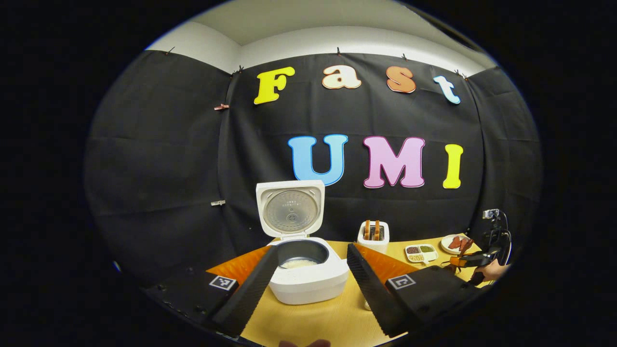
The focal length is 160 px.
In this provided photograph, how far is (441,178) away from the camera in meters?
0.57

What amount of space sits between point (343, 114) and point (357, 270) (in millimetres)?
825

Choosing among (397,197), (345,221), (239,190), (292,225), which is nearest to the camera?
(292,225)

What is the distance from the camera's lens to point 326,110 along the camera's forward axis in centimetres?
78.0

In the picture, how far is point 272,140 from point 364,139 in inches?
20.45

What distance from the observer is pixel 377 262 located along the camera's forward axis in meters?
0.10

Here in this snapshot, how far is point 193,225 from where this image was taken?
694mm

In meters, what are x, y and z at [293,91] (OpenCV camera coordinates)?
(-0.103, -0.599, 0.804)

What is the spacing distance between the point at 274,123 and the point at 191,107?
1.869 ft

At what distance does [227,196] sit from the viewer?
940 millimetres

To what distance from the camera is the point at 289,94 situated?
0.81 meters

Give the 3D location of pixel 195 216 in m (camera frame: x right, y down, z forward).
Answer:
(-0.701, 0.270, 0.720)

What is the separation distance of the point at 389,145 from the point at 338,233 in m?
0.62

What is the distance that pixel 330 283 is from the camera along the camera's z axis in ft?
1.01

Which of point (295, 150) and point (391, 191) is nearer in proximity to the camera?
point (391, 191)

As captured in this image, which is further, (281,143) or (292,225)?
(281,143)

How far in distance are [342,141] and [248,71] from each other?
38.19 inches

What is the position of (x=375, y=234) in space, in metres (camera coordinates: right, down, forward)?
(0.243, 0.243, 0.504)

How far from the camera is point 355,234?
80.7 cm

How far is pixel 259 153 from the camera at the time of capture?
0.89 m

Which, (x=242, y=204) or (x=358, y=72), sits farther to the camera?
(x=242, y=204)

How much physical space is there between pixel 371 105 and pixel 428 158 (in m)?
0.44

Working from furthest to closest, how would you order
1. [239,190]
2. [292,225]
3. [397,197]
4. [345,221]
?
1. [239,190]
2. [345,221]
3. [397,197]
4. [292,225]
